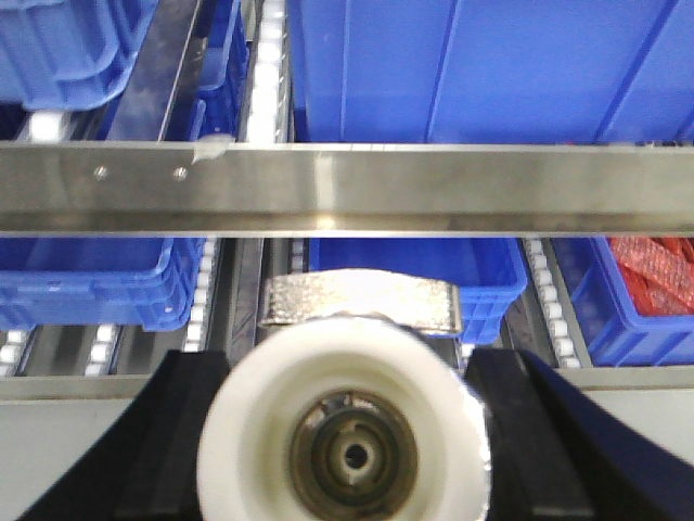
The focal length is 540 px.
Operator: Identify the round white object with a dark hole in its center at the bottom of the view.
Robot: A suction cup
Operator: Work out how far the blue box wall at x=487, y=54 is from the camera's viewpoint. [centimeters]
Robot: 35.5 centimetres.
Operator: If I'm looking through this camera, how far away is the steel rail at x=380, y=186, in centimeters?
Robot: 41.0 centimetres.
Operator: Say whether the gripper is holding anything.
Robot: No, nothing held
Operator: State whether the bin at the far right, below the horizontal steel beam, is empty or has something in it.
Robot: It has something red in it.
